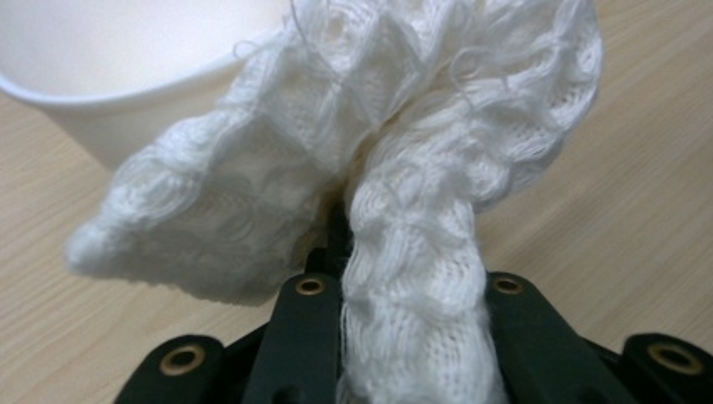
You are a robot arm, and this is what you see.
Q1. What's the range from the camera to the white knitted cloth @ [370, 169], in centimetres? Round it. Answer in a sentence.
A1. The range from the camera to the white knitted cloth @ [370, 169] is 8 centimetres.

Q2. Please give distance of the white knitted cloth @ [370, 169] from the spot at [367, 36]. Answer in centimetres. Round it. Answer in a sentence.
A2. The real-world distance between the white knitted cloth @ [370, 169] and the spot at [367, 36] is approximately 3 centimetres.

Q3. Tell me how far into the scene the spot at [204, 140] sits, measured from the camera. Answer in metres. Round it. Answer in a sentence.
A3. The camera is separated from the spot at [204, 140] by 0.07 metres.

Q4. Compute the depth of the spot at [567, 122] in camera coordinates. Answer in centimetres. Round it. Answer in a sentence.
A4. From the lens, the spot at [567, 122] is about 8 centimetres away.

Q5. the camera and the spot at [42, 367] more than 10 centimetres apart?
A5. Yes.

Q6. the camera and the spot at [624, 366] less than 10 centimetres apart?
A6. Yes.

